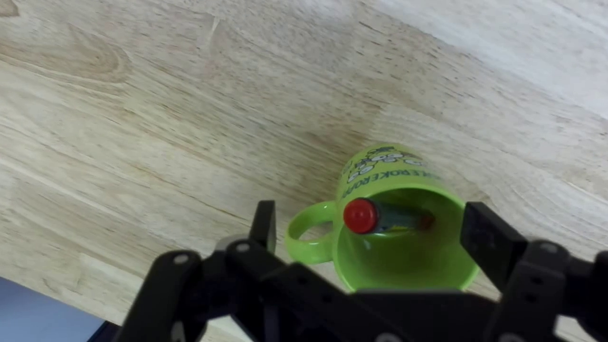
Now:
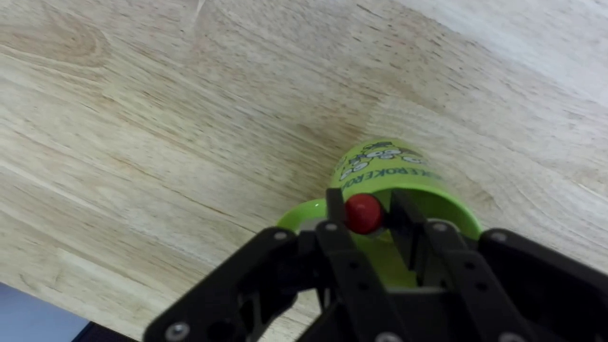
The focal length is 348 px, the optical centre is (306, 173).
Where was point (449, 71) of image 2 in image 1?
[445, 80]
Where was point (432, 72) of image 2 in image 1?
[429, 82]
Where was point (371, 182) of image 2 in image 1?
[377, 183]
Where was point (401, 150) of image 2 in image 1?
[402, 154]
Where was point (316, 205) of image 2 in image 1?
[325, 207]
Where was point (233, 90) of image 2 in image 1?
[245, 102]
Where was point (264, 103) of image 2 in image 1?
[275, 113]
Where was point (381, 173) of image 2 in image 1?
[386, 174]
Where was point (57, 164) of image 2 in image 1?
[80, 173]
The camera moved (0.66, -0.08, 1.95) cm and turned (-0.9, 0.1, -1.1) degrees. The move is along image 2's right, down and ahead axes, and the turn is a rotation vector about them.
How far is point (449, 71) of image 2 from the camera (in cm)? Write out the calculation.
Same point in image 1: (445, 80)
Lens distortion: small
With the camera's turn undone = (445, 80) rotated by (0.9, -0.1, 1.1) degrees = (447, 77)
Shift in y = 77 - 71 = 6 px, too small to triangulate
Depth ≈ 23.8 cm
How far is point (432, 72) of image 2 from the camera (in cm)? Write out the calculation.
Same point in image 1: (429, 82)
Lens distortion: small
With the camera's turn undone = (429, 82) rotated by (0.9, -0.1, 1.1) degrees = (431, 79)
Shift in y = 79 - 72 = 7 px, too small to triangulate
Depth ≈ 24.0 cm
